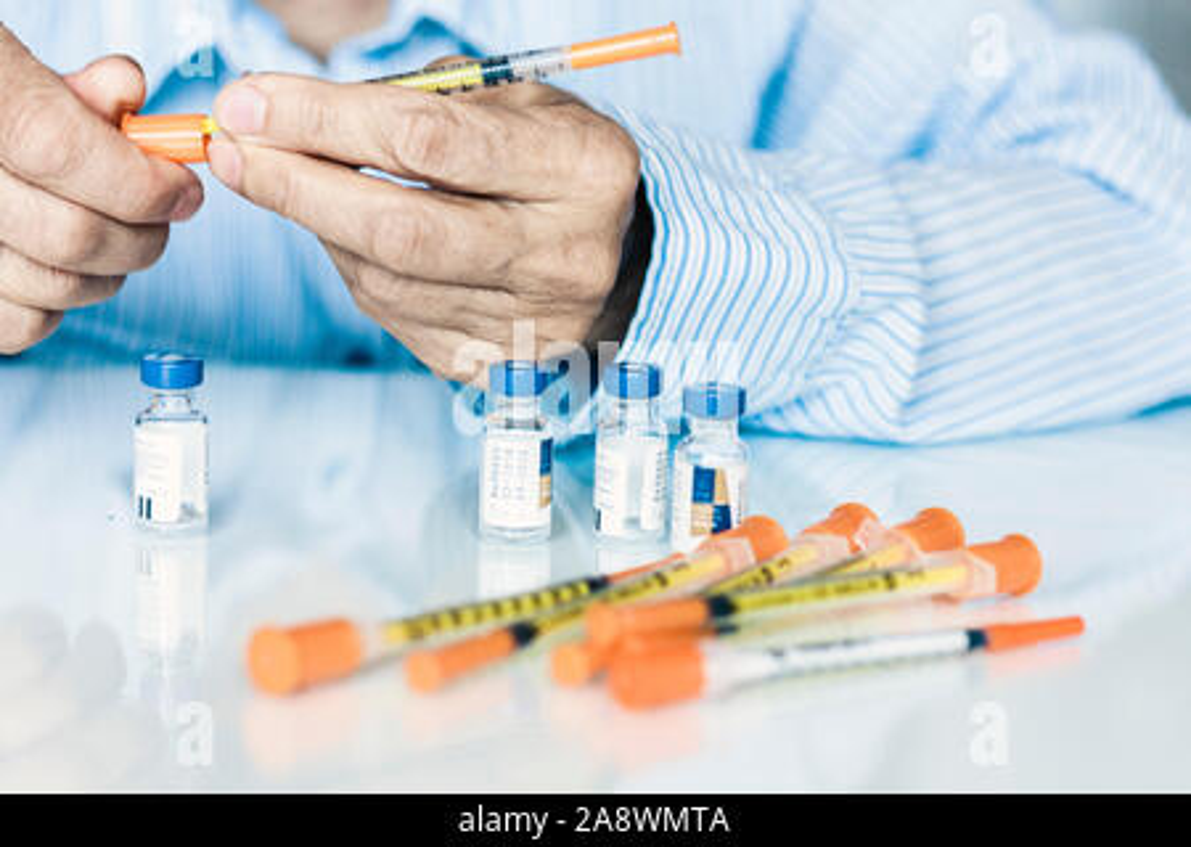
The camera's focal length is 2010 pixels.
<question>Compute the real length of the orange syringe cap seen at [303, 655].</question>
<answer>1.0 in.</answer>
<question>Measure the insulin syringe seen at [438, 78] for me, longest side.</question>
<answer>5.7 in.</answer>
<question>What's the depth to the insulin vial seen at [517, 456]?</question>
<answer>21.3 in.</answer>
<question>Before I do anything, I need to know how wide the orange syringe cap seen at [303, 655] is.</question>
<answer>0.5 in.</answer>
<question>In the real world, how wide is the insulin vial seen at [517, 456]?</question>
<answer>0.7 in.</answer>
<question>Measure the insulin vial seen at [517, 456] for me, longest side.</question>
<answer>1.9 in.</answer>
